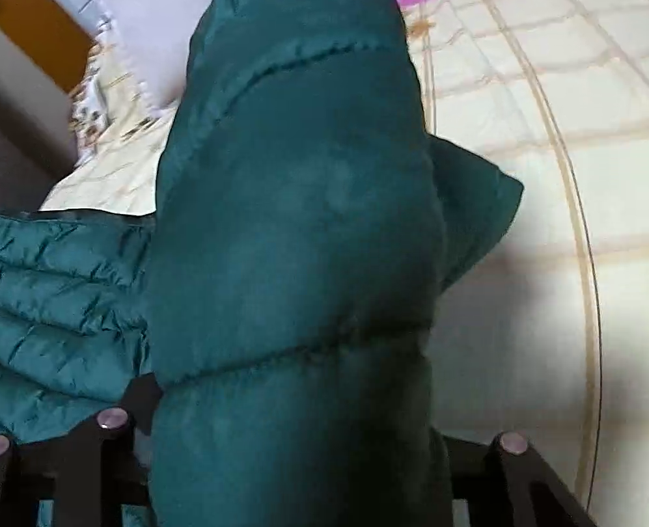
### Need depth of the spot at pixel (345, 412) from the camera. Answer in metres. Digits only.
0.057

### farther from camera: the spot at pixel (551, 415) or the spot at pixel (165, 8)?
spot at pixel (165, 8)

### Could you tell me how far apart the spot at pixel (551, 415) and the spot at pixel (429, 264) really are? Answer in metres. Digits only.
0.151

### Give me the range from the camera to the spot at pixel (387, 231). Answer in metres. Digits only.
0.064

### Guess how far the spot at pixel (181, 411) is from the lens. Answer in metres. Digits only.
0.064

